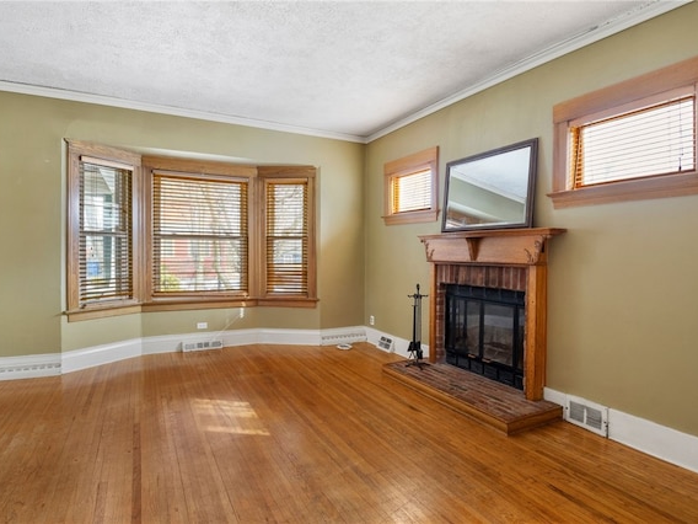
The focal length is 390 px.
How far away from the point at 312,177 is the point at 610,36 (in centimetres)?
361

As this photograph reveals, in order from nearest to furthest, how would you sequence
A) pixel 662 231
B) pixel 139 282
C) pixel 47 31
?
pixel 662 231 → pixel 47 31 → pixel 139 282

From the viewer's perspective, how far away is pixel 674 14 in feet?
8.22

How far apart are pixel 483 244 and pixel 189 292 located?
3.78m

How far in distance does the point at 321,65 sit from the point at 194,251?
9.84 ft

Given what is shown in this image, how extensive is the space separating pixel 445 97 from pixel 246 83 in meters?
2.09

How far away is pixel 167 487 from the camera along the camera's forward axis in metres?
2.18

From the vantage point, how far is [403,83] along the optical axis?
153 inches

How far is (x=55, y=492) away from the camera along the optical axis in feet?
7.03

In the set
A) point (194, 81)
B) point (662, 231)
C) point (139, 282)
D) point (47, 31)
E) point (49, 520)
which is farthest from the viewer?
point (139, 282)

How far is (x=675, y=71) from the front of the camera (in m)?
2.48

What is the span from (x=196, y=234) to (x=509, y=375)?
4.11m

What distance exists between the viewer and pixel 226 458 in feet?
8.26

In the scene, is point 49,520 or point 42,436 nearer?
point 49,520

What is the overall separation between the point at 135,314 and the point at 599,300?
16.1 feet

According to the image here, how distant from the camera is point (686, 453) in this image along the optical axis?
2.42 metres

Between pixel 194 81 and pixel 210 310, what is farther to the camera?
pixel 210 310

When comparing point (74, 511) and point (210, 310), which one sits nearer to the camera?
point (74, 511)

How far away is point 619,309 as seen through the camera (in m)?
2.78

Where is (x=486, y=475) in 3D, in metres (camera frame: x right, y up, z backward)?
(0.81, -1.26, -2.33)

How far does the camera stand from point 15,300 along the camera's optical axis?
157 inches

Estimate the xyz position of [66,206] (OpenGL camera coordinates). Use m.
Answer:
(-3.00, 0.60, -4.17)

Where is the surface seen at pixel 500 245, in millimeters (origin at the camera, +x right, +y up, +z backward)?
(1334, 146, -3460)
